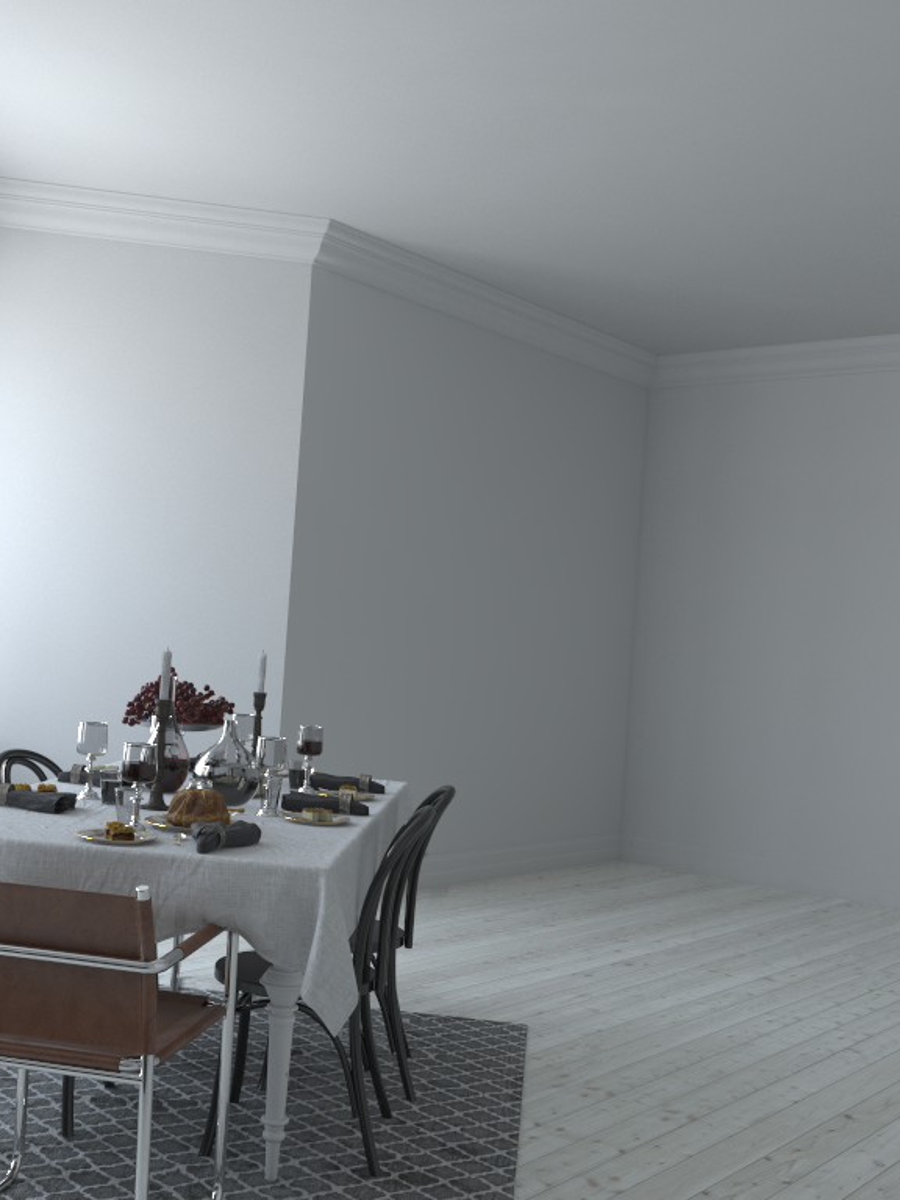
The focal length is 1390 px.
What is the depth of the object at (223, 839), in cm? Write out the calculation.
Opposite edges: (194, 837), (260, 835)
Actual size ≈ 15.4 cm
Apparent size = √((260 − 194)² + (837 − 835)²) = 66 px
Depth = focal length × actual size / apparent size = 1390 × 15.4 / 66 = 324.3 cm
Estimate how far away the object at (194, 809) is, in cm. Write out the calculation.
Opposite edges: (165, 817), (229, 812)
Actual size ≈ 16.1 cm
Apparent size = √((229 − 165)² + (817 − 812)²) = 64 px
Depth = focal length × actual size / apparent size = 1390 × 16.1 / 64 = 349.7 cm
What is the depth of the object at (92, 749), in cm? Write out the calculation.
Opposite edges: (95, 721), (90, 791)
Actual size ≈ 19.9 cm
Apparent size = √((95 − 90)² + (791 − 721)²) = 70 px
Depth = focal length × actual size / apparent size = 1390 × 19.9 / 70 = 395.2 cm
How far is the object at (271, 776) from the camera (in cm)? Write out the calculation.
Opposite edges: (273, 736), (271, 816)
Actual size ≈ 22.0 cm
Apparent size = √((273 − 271)² + (816 − 736)²) = 80 px
Depth = focal length × actual size / apparent size = 1390 × 22.0 / 80 = 382.2 cm
